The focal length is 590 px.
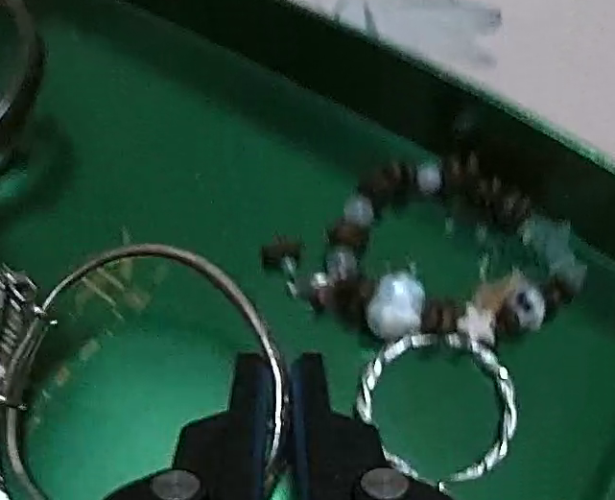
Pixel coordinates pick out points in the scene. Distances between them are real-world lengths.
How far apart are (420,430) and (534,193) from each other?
0.076m

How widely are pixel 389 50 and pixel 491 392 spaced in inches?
3.87

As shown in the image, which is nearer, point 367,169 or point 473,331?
point 473,331

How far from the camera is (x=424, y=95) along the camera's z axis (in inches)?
6.48

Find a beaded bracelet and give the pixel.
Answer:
(412,239)

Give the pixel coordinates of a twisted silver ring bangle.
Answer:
[436, 413]

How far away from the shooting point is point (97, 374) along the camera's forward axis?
0.451 feet

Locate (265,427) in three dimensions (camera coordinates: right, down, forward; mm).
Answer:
(-7, 31, 101)

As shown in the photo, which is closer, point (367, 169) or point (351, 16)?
point (367, 169)

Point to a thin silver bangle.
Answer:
(153,254)

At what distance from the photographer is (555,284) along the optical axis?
15.2 cm

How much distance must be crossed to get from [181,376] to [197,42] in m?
0.122

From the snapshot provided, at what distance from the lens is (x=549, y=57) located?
0.212 metres

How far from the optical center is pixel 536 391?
0.142m

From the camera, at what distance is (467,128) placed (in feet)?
0.535

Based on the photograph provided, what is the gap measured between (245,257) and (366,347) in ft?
0.132

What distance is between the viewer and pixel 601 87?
0.207m

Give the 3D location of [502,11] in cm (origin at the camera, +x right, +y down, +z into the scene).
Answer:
(8.4, -10.0, 22.6)

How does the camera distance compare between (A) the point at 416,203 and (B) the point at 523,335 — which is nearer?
(B) the point at 523,335

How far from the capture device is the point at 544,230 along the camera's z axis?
0.162 meters

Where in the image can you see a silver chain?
(4, 364)
